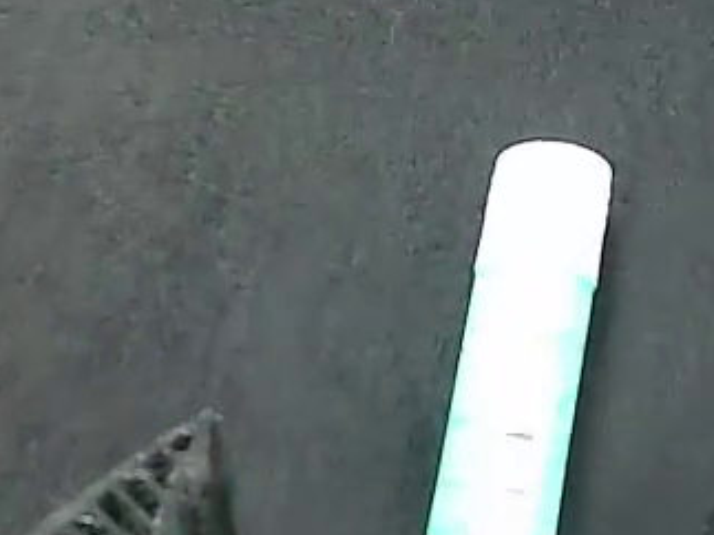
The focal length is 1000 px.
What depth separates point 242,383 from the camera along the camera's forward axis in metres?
0.193

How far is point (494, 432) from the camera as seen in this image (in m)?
0.170

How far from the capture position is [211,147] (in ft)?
0.704

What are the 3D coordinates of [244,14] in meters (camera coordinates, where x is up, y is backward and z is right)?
(0.057, -0.226, -0.025)

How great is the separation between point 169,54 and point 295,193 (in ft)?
0.147

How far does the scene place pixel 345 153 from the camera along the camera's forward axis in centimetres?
21.4

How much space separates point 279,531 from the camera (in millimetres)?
182

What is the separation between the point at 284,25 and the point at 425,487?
107mm

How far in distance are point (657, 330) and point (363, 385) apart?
0.059m

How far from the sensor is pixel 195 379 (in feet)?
0.636

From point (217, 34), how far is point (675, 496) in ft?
0.446

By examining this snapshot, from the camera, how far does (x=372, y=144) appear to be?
214mm

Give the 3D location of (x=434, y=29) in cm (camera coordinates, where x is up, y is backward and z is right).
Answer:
(5.2, -22.4, 1.7)

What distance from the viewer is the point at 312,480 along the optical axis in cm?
18.5

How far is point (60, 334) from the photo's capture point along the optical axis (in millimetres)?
198

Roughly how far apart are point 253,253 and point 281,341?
2.1cm

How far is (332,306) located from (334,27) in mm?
66

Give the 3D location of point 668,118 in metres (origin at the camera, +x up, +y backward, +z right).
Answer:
(0.031, -0.216, 0.065)
